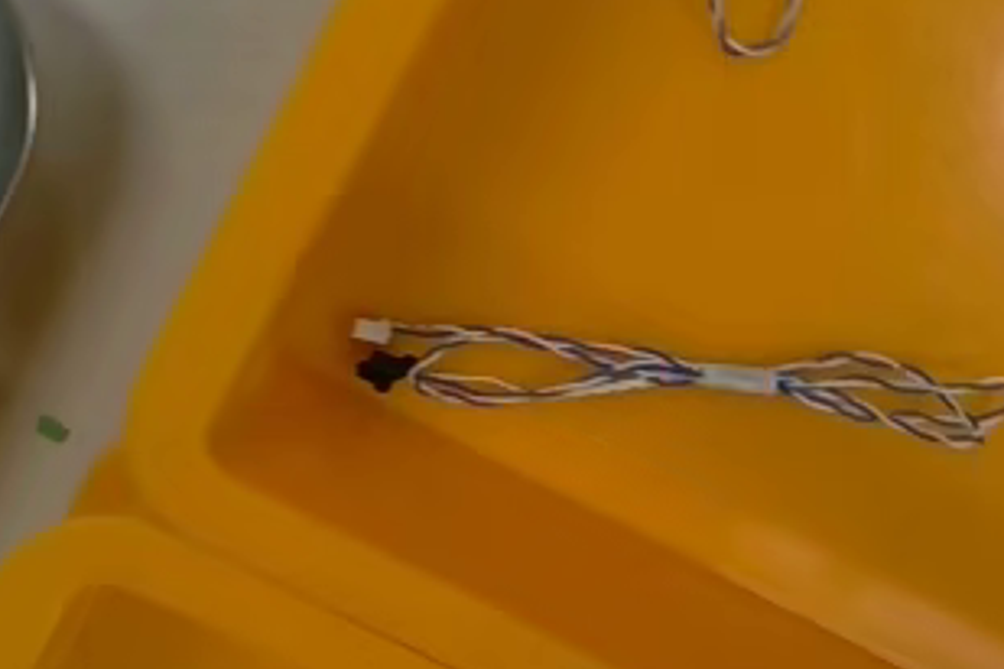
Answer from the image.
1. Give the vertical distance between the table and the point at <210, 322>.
about 6.8 cm
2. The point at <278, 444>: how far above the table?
about 4.3 cm
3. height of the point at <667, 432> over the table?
about 0.0 cm
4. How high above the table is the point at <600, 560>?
about 2.3 cm
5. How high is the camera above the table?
about 29.7 cm
